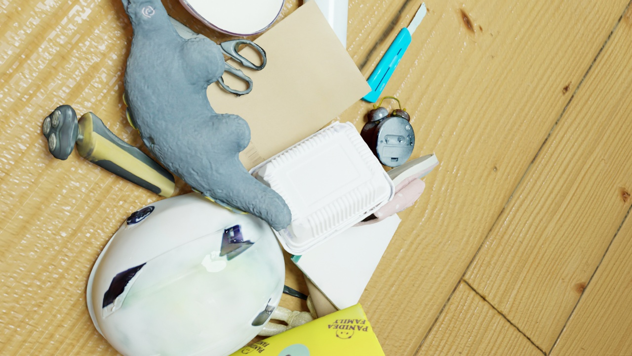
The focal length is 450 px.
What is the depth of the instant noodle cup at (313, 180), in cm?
59.3
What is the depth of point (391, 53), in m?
0.746
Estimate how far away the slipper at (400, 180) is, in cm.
72.1
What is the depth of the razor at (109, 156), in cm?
55.0
